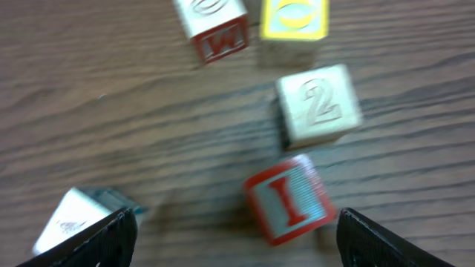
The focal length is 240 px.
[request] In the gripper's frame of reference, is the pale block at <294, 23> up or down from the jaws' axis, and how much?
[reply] 7.1 centimeters up.
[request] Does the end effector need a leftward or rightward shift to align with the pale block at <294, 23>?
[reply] Right.
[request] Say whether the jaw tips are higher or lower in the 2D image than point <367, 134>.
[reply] Lower.
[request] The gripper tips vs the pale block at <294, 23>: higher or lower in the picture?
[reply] Lower.
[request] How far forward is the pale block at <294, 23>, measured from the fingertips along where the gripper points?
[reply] Around 5.6 centimeters.
